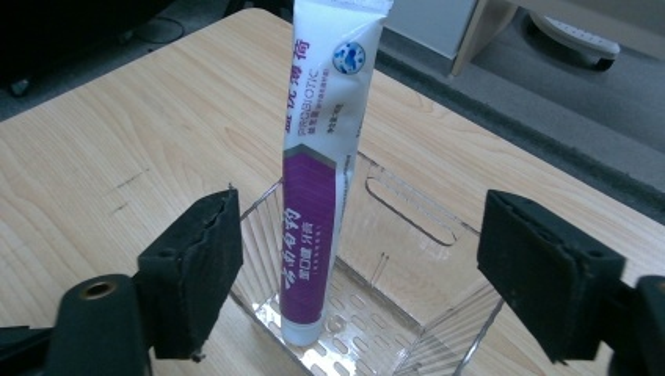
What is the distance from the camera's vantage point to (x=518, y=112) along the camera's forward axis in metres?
1.253

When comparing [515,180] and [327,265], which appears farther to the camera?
[515,180]

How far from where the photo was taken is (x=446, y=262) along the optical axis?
0.181m

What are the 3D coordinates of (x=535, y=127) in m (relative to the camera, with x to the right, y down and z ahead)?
(0.733, -0.220, 1.212)

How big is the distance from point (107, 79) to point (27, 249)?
0.664ft

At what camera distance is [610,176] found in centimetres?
110.1

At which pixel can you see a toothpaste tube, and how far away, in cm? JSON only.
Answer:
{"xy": [317, 204], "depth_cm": 16.5}

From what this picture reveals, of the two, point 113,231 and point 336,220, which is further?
point 113,231

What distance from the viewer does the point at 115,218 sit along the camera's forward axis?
0.898ft

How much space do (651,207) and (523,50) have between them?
80.8cm

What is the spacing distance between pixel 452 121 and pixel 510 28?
5.110 feet

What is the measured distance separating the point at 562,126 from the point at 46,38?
1869 mm

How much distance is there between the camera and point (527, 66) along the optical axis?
1.416 m

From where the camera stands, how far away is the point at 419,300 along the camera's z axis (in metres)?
0.223

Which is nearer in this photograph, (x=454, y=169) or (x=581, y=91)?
(x=454, y=169)

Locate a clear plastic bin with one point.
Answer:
(408, 312)

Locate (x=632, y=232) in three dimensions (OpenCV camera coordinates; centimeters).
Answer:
(26.3, 3.8, 29.4)

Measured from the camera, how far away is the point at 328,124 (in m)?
0.144

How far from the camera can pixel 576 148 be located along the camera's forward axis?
1164 millimetres
